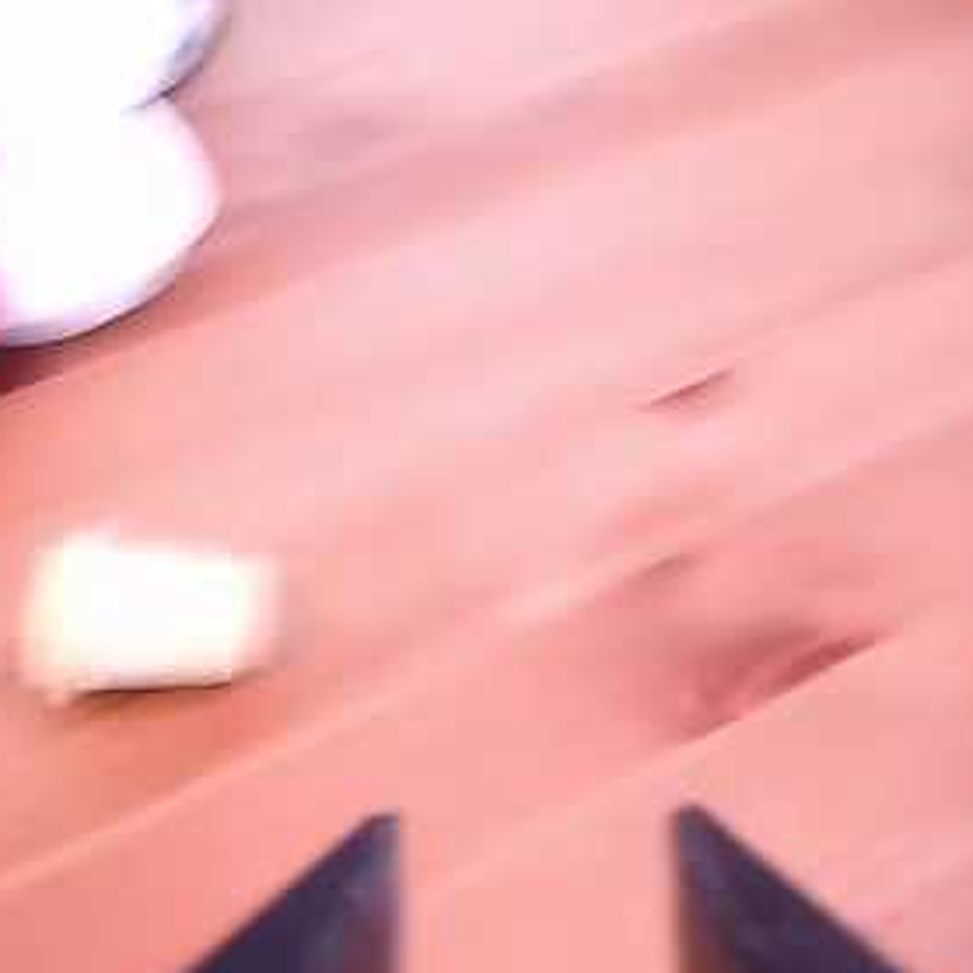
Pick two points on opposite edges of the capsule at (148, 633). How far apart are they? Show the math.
Actual size ≈ 3.2 cm
Endpoints: (148, 540), (148, 691)
Apparent size = 691 − 540 = 151 px
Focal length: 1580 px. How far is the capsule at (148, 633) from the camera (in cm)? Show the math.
Distance from the camera = focal length × actual size ÷ apparent size = 1580 × 3.2 ÷ 151 = 33.5 cm
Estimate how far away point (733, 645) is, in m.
0.36
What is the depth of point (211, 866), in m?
0.32
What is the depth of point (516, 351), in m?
0.42
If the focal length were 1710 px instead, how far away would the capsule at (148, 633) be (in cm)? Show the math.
Distance from the camera = focal length × actual size ÷ apparent size = 1710 × 3.2 ÷ 151 = 36.2 cm
